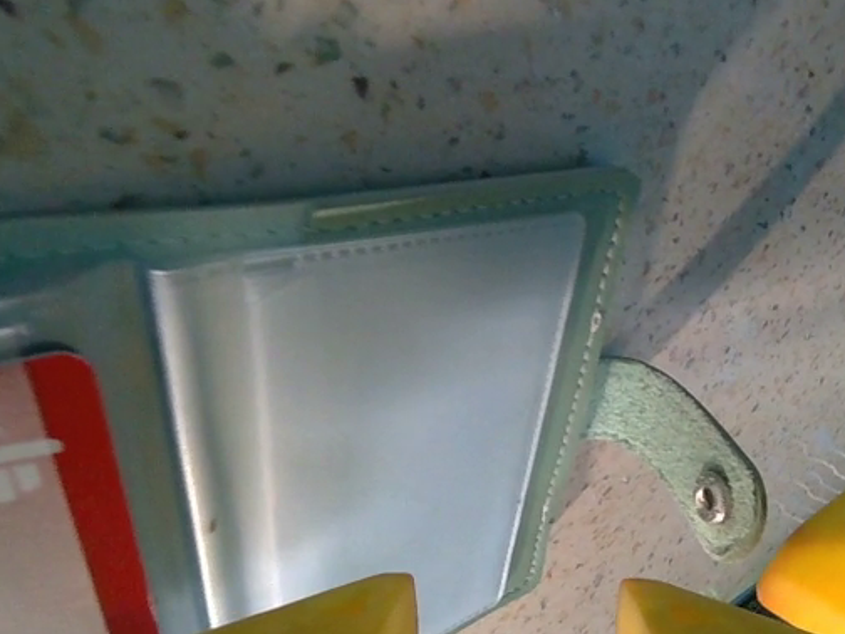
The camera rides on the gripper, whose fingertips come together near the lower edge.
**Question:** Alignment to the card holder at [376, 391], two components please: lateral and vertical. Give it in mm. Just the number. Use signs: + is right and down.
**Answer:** (-20, -28)

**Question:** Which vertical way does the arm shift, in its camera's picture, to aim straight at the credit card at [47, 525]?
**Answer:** up

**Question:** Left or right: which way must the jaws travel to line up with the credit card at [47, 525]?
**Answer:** left

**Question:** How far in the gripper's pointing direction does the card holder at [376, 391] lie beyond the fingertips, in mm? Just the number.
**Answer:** 14

